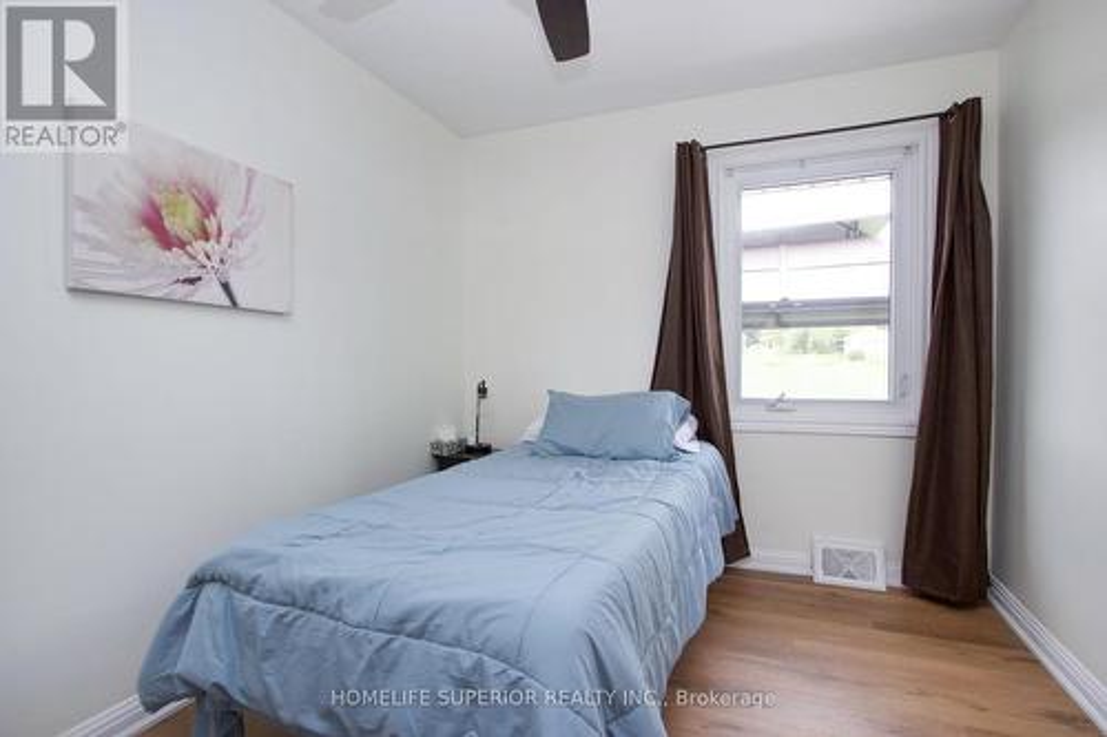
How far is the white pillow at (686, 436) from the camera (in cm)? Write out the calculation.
Endpoints: (689, 414), (689, 453)
True span ≈ 18.8 cm
Apparent span = 453 − 414 = 39 px
Focal length ≈ 550 px
Depth = focal length × true span / apparent span = 550 × 18.8 / 39 = 265.1 cm
